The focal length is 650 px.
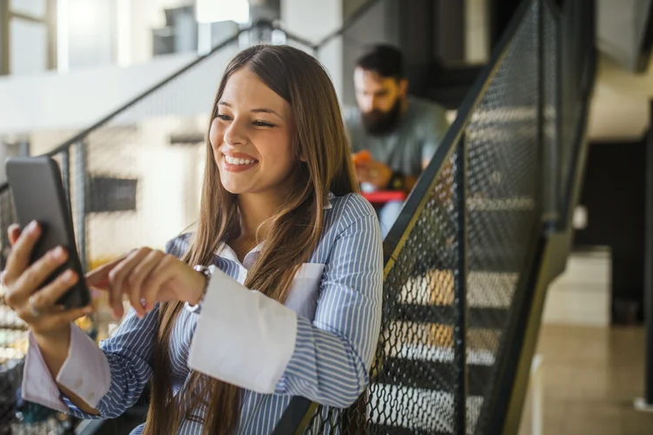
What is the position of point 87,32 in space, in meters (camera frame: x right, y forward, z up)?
(-2.86, 7.73, 2.22)

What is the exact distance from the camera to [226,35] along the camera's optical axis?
6467 millimetres

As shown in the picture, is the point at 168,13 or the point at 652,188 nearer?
the point at 652,188

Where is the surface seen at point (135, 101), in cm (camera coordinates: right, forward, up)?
(-87, 295, 53)

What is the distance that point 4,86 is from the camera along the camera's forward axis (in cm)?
658

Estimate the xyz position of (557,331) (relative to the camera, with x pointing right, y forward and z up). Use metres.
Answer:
(3.49, 9.79, -1.72)

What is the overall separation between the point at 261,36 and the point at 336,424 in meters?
3.06

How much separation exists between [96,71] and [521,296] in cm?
486

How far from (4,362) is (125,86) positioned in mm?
4068

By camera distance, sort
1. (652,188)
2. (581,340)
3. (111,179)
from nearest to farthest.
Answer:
(111,179) < (652,188) < (581,340)

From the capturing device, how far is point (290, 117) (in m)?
1.11

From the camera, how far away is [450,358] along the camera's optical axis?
1739mm

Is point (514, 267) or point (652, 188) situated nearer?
point (514, 267)

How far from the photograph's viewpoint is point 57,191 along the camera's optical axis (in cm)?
75

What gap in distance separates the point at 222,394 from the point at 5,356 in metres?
2.03

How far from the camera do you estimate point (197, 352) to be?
32.6 inches

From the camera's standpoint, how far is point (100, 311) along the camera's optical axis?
12.5ft

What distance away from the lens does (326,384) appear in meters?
0.89

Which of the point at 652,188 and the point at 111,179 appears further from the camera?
the point at 652,188

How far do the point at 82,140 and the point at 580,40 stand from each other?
131 inches

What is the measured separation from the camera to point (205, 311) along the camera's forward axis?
83cm

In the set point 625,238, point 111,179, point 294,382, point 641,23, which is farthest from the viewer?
point 625,238

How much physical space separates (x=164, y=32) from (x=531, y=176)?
5.32 metres
